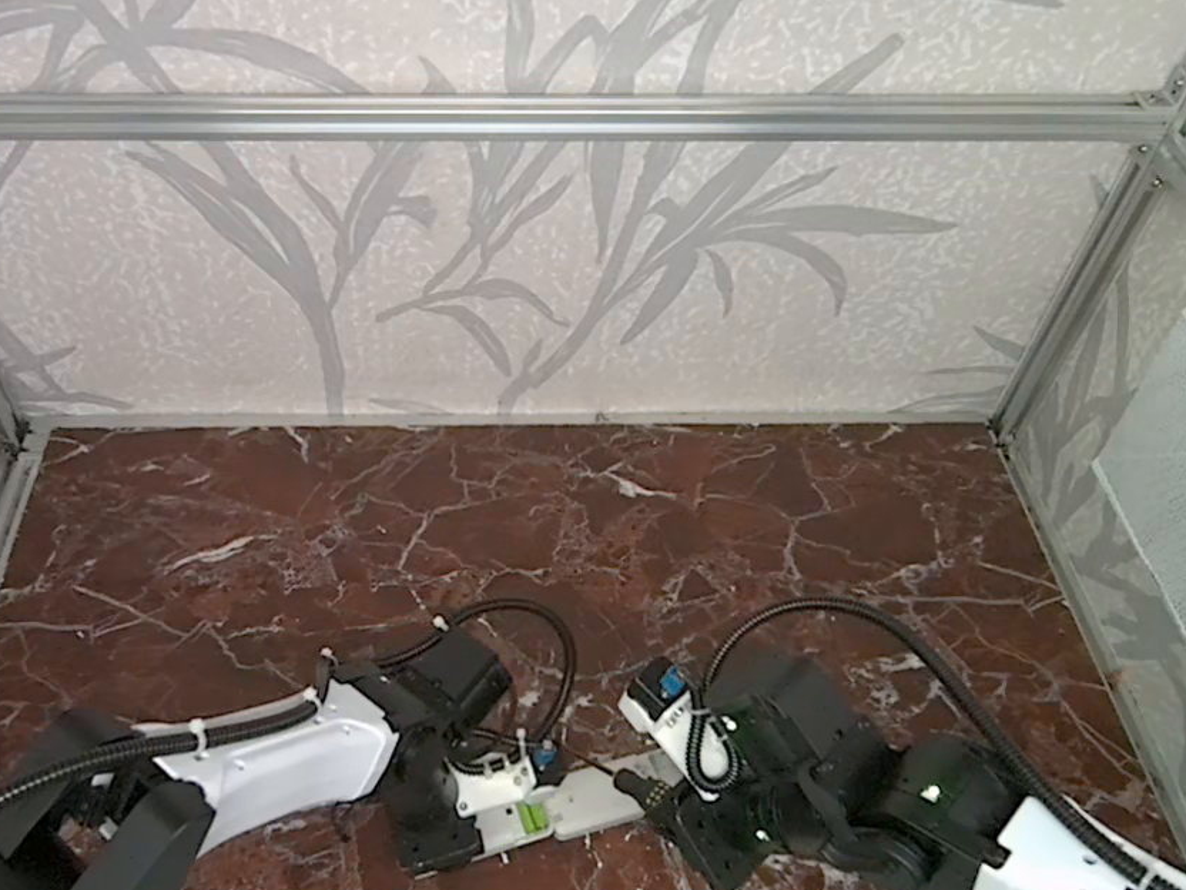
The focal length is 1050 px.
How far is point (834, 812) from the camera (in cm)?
57.8
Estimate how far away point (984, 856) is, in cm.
51.5
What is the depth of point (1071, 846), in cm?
50.7
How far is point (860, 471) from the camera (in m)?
1.216
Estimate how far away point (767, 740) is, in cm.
60.5
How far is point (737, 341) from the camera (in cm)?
121.4
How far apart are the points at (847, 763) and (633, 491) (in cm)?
61.9
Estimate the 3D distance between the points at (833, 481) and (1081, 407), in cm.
28.2
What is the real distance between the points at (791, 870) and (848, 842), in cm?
37.9
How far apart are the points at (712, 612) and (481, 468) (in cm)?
31.2
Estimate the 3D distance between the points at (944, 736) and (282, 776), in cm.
36.1
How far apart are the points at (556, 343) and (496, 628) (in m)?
0.357
